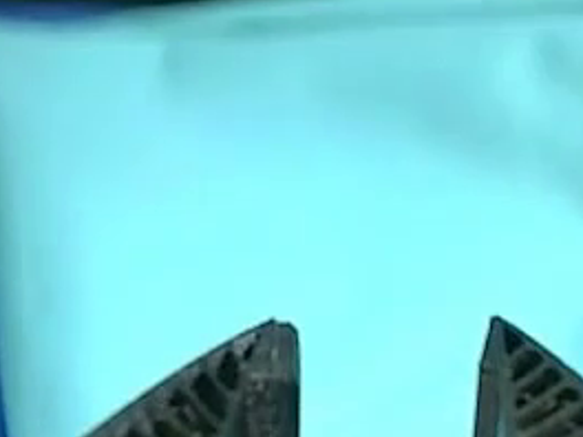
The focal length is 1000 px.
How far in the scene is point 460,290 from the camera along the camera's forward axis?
252mm

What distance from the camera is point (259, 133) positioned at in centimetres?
24.3

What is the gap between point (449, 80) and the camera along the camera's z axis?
0.843 ft

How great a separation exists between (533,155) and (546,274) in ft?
0.103

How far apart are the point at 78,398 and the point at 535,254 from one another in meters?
0.119

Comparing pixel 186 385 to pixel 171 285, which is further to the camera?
pixel 171 285

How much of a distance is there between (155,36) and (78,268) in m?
0.061

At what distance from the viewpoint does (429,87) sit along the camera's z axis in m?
0.255

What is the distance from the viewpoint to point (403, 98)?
0.832ft

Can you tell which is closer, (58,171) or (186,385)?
(186,385)

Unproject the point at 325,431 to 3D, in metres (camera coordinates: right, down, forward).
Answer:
(0.008, 0.051, 0.239)

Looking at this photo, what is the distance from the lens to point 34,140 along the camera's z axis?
229 millimetres

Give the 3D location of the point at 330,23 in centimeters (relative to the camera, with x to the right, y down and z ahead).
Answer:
(1.0, -5.0, 25.4)

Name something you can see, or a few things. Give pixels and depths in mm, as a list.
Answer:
- turquoise shirt (341,166): 247 mm

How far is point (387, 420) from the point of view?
0.245 meters

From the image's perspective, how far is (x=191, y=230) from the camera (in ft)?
0.765

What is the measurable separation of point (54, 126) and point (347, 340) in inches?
3.37

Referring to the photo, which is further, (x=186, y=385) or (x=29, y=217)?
(x=29, y=217)
